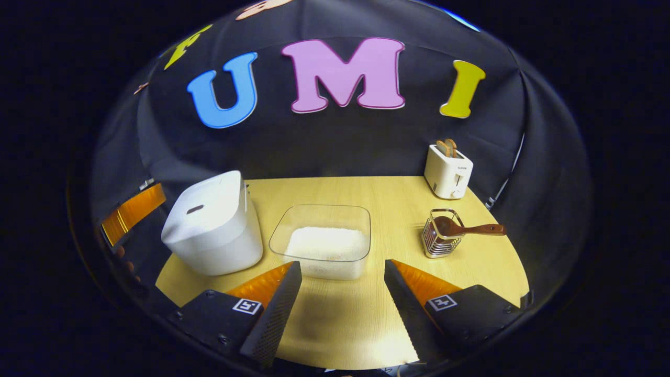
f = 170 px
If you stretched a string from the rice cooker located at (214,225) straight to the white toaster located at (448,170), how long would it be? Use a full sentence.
The distance of the rice cooker located at (214,225) from the white toaster located at (448,170) is about 0.639 m.

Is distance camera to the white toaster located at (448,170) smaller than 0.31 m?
no

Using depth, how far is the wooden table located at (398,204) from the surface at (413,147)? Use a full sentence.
The segment joining the wooden table located at (398,204) and the surface at (413,147) has a length of 0.261 m.

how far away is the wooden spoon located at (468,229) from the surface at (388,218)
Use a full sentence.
The segment joining the surface at (388,218) and the wooden spoon located at (468,229) has a length of 0.254 m.

